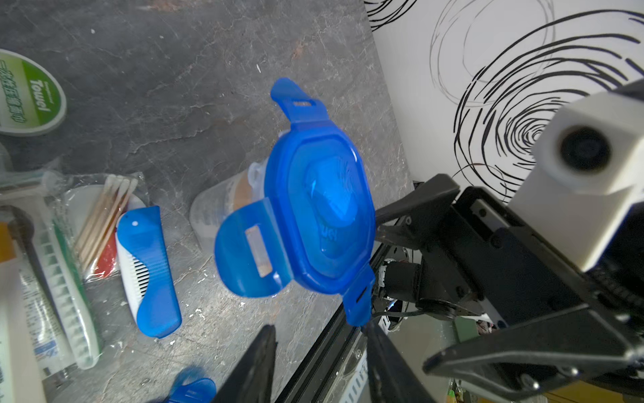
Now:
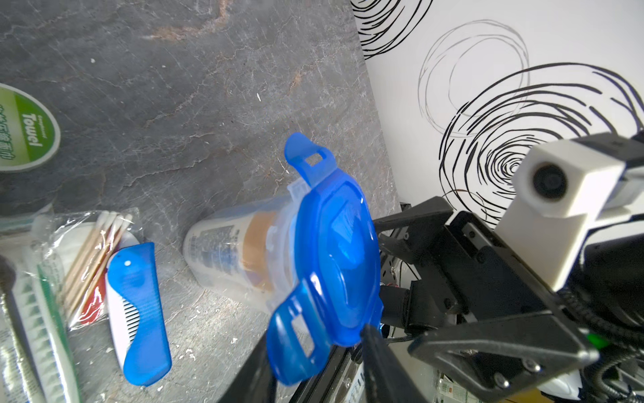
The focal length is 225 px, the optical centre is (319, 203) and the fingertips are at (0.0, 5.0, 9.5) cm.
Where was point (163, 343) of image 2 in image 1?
[173, 300]
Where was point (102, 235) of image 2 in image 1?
[110, 196]
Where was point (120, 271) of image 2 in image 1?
[129, 231]
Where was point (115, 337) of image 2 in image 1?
[128, 292]
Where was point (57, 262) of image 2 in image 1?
[70, 217]
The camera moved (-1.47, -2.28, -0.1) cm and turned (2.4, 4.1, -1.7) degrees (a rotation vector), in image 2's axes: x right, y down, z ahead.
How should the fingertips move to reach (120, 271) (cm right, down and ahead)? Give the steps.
Same point in image 1: (129, 231)
Lens distortion: small
Without the rotation = (129, 231) rotated by (-2.4, -4.1, 1.7) degrees = (97, 237)
Parallax in y = 237 - 271 = -34 px
Pixels from centre = 237 - 203 = 34 px
Depth = (focal length * move down - pixels from centre * move ahead) / parallax = (225 * (-2.28) - 34 * (-0.1)) / (-34) = (-513 - (-3.4)) / (-34) = -509.6 / (-34) = 15.0 cm
Right of the camera: about -13.3 cm
Down from the camera: about 4.2 cm
From the fingertips = (right, down, depth) - fingertips = (-13.3, 4.2, 15.0) - (0.0, 5.0, 9.5) = (-13.3, -0.8, 5.5) cm
Would closing now pinch that exact spot? no
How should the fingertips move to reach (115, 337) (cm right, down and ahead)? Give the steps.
Same point in image 1: (128, 292)
Lens distortion: small
Without the rotation = (128, 292) rotated by (-2.4, -4.1, 1.7) degrees = (92, 303)
Parallax in y = 303 - 337 = -34 px
Pixels from centre = 303 - 203 = 100 px
Depth = (focal length * move down - pixels from centre * move ahead) / parallax = (225 * (-2.28) - 100 * (-0.1)) / (-34) = (-513 - (-10)) / (-34) = -503 / (-34) = 14.8 cm
Right of the camera: about -13.5 cm
Down from the camera: about 8.2 cm
From the fingertips = (right, down, depth) - fingertips = (-13.5, 8.2, 14.8) - (0.0, 5.0, 9.5) = (-13.5, 3.2, 5.3) cm
Would closing now pinch that exact spot? no
